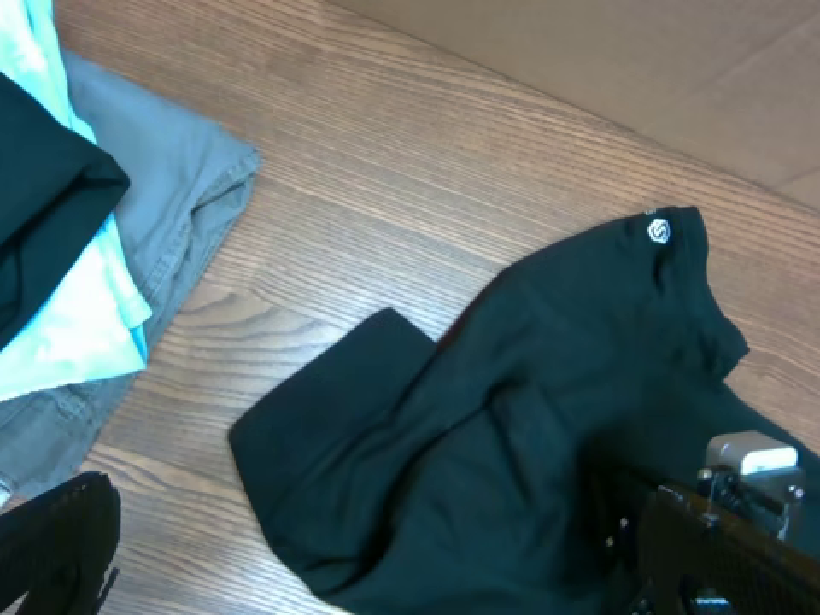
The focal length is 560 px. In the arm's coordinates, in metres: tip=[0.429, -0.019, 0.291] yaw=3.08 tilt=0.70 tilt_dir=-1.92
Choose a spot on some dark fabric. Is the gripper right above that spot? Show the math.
Dark fabric: pixel (422, 451)
Where the gripper would land: (279, 446)
Error right in the image ≈ 0.098 m
Error up in the image ≈ -0.003 m
Image right, in the arm's axes = (cos(yaw), sin(yaw)) = (cos(3.08), sin(3.08)) = (-0.998, 0.062)
Image up, in the arm's axes = (-sin(yaw), cos(yaw)) = (-0.062, -0.998)
Move = error right · image right + error up · image up = 0.098 · (-0.998, 0.062) + (-0.003) · (-0.062, -0.998) = (-0.098, 0.009) m
New position = tip + move = (0.429, -0.019) + (-0.098, 0.009) = (0.331, -0.010) m
Distance to move = √((-0.098)² + 0.009²) = 0.098 m
Lined up (within 0.02 m)? 0.098 ≥ 0.02, so no
